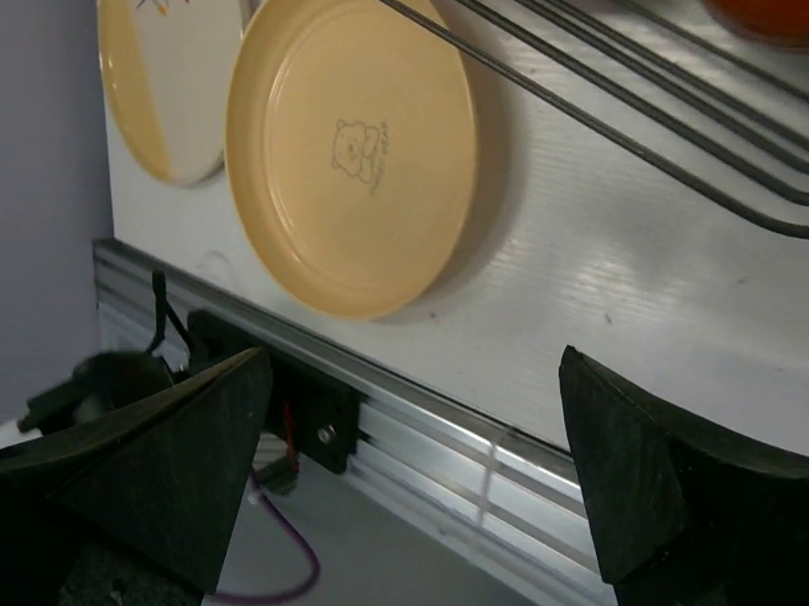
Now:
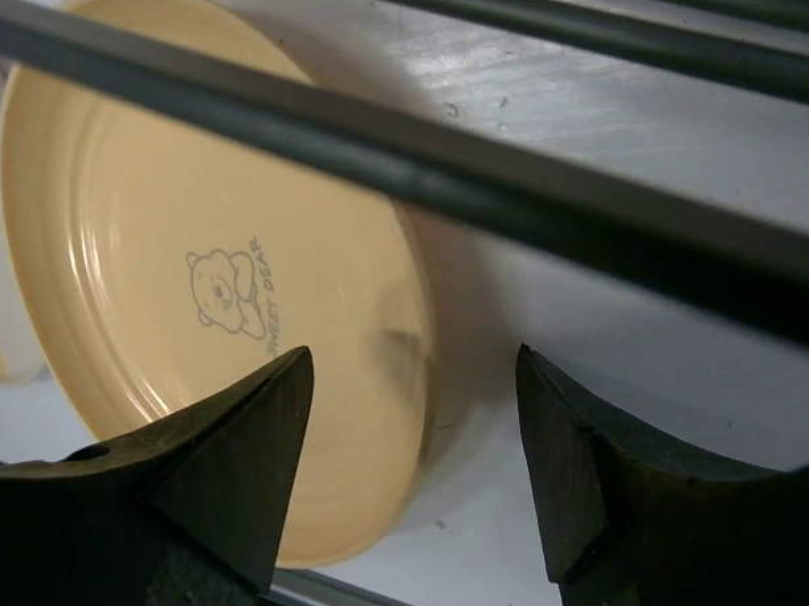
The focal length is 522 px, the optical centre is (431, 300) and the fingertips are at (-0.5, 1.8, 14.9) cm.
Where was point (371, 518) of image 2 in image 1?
[385, 303]
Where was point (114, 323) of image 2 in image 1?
[274, 152]
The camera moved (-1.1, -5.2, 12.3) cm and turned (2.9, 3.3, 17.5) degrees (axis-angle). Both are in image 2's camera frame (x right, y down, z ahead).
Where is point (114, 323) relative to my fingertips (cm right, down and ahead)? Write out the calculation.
Same point in image 1: (274, 152)
Lens distortion: small
Corrected for the turn = (274, 152) rotated by (-2.9, -3.3, -17.5) degrees = (209, 236)
Shift in x = 209 - 114 = 95 px
Pixels from centre = 209 - 431 = -222 px
Depth = (focal length * move right - pixels from centre * move ahead) / shift = (522 * (-1.1) - (-222) * 12.3) / 95 = (-574.2 - (-2730.6)) / 95 = 2156.4 / 95 = 22.7 cm
Right of the camera: about -14.0 cm
Down from the camera: about 1.0 cm
From the fingertips = (right, down, depth) - fingertips = (-14.0, 1.0, 22.7) - (-0.5, 1.8, 14.9) = (-13.5, -0.8, 7.8) cm
Would the fingertips close on that exact spot? no
